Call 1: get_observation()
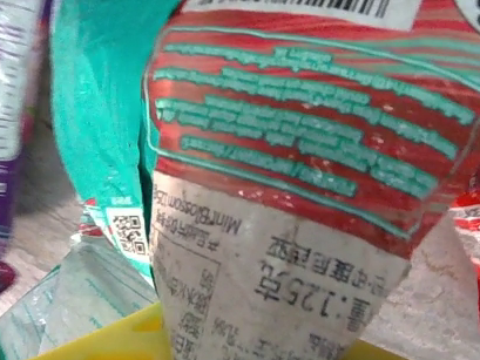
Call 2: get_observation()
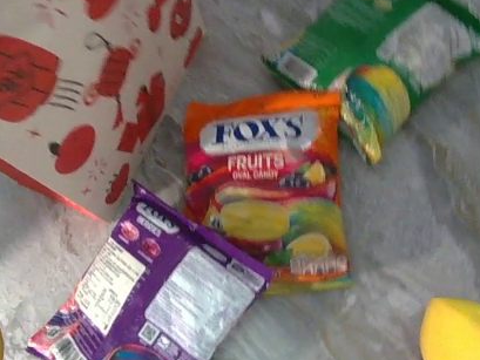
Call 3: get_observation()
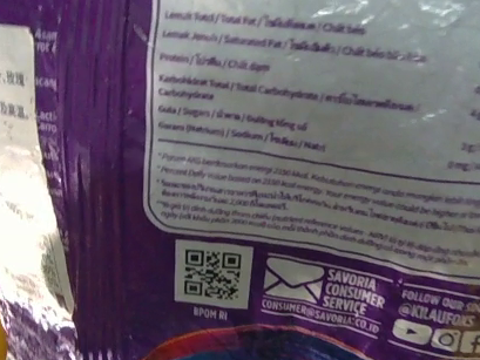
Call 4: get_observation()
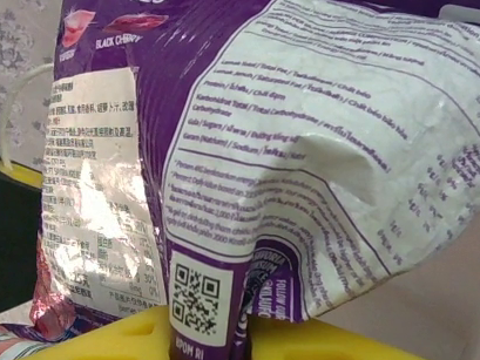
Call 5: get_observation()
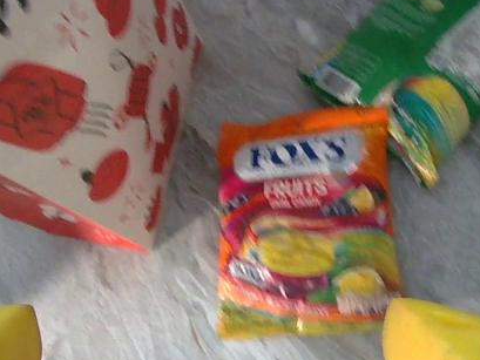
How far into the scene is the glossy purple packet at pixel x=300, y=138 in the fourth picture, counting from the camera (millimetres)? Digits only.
64
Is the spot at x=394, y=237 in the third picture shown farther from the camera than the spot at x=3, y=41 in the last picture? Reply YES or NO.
NO
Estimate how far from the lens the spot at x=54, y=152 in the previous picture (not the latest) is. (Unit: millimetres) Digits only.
108
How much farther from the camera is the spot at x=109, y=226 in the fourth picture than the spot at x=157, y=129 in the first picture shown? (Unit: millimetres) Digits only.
36
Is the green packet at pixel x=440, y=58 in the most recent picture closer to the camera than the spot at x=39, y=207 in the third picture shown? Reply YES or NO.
NO
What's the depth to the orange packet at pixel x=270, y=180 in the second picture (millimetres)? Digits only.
360
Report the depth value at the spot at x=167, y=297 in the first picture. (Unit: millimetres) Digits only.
61
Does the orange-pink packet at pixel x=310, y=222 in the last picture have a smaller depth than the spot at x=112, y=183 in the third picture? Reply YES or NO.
NO
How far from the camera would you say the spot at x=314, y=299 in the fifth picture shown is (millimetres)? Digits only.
317
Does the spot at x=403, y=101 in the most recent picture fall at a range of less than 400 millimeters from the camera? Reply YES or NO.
YES
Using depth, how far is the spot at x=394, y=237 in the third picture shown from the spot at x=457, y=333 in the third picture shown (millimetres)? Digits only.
18
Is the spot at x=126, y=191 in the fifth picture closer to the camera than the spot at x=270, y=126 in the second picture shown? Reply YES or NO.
YES
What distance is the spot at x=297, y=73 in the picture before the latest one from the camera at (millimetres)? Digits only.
70
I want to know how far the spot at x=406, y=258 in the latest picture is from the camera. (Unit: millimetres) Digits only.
335
